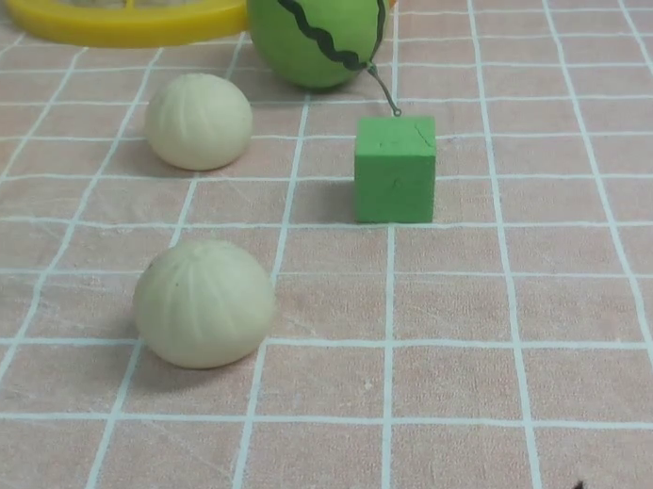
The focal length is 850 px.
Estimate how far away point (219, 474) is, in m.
0.292
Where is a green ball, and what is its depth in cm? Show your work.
Location: (318, 36)
Opposite edges: (254, 45), (378, 45)
Size in the image = 378 - 254 = 124 px
Real size ~ 6.9 cm
Depth = focal length * real size / size in the image = 850 * 6.9 / 124 = 47.3 cm
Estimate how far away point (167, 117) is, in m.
0.428
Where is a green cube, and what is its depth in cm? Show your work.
Location: (397, 139)
Opposite edges: (395, 117), (395, 222)
Size in the image = 222 - 117 = 105 px
Real size ~ 4.9 cm
Depth = focal length * real size / size in the image = 850 * 4.9 / 105 = 39.7 cm
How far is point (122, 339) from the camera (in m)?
0.347
